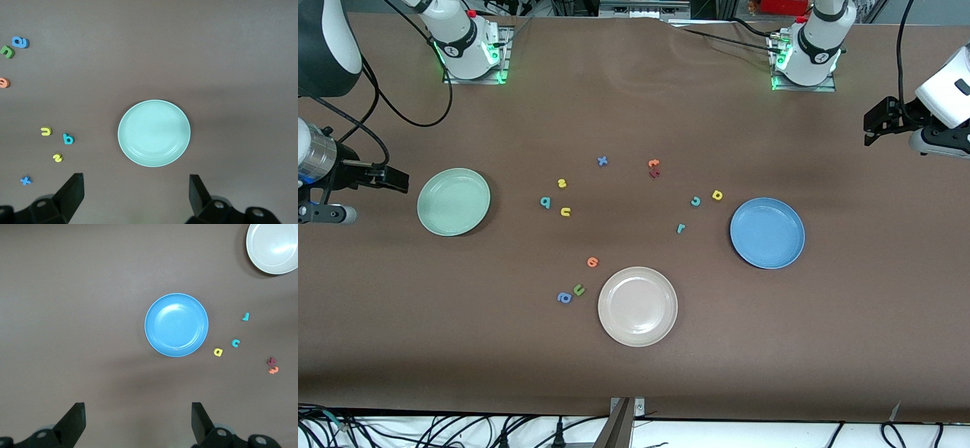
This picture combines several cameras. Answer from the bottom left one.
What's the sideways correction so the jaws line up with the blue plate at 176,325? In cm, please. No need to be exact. right by 9 centimeters
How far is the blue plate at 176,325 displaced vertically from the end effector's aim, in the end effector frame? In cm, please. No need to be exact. up by 7 centimeters
